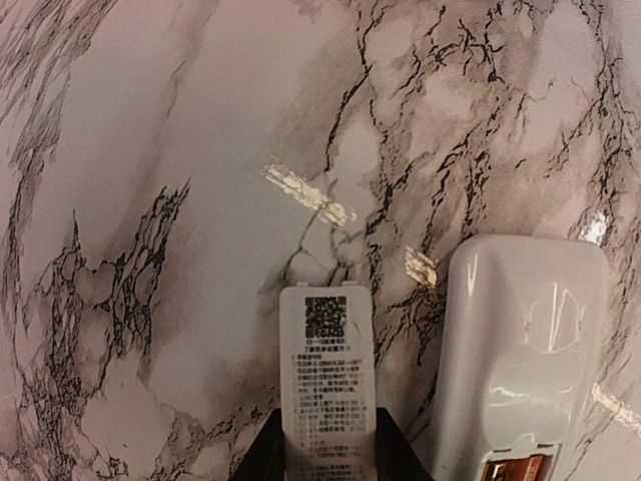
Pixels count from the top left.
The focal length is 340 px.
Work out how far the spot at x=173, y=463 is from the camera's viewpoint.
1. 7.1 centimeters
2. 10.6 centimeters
2
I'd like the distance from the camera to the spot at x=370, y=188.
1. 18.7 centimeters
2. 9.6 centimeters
2
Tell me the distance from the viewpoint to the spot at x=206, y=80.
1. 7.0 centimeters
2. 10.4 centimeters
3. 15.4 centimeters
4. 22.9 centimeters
2
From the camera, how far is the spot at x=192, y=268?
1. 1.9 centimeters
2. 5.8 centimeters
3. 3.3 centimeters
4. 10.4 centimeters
4
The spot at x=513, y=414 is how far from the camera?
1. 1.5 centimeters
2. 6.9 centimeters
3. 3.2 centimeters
2
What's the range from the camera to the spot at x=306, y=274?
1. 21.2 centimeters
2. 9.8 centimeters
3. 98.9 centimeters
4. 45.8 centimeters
2
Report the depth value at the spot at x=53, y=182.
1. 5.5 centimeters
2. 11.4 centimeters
2
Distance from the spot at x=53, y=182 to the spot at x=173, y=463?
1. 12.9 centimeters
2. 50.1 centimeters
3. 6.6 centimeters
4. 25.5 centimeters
1
